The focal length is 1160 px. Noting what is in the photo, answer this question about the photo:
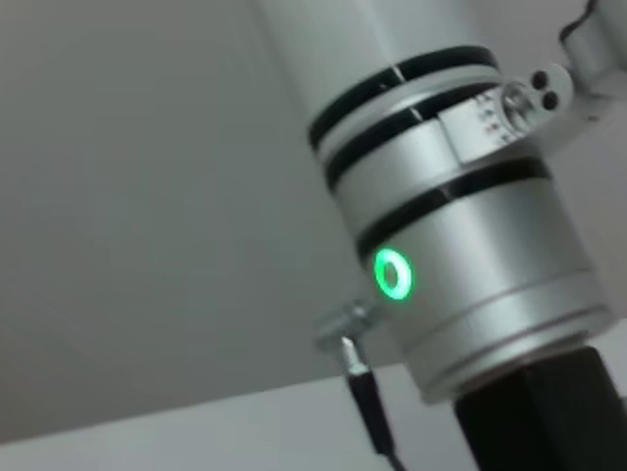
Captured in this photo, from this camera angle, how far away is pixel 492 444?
1.012 ft

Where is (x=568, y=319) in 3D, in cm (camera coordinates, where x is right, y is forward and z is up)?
(6.5, 29.7, -2.2)

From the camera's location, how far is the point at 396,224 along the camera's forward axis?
12.12 inches

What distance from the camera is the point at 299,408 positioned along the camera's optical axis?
2.441 feet

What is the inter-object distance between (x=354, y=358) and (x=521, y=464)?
0.063 metres

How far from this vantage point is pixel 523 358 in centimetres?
29.6

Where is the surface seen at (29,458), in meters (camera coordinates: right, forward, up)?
(-0.171, 0.713, -0.134)

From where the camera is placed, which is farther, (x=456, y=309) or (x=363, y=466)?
(x=363, y=466)

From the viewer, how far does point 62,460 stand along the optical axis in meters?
0.707

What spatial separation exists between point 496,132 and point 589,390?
7.3cm

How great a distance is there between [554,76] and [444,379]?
83mm

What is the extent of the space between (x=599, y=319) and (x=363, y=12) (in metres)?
0.104

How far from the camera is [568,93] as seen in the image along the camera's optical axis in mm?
288

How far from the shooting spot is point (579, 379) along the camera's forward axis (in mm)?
307

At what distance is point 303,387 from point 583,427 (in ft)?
1.565

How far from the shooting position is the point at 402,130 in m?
0.307

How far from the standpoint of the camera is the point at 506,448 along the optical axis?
306 millimetres

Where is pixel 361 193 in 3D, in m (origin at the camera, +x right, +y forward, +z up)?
(0.013, 0.315, 0.011)

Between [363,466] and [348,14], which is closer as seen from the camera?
[348,14]

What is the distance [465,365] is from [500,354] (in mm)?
11
